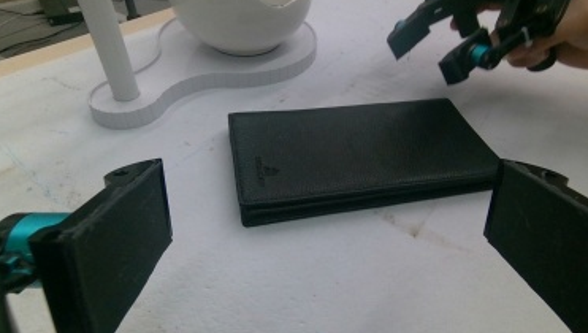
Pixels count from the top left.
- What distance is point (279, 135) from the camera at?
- 24.8 centimetres
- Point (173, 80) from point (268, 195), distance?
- 16.1 centimetres
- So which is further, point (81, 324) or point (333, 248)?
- point (333, 248)
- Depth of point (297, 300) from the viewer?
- 18.2 centimetres
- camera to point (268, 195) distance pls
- 20.8 centimetres
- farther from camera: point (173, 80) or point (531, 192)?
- point (173, 80)
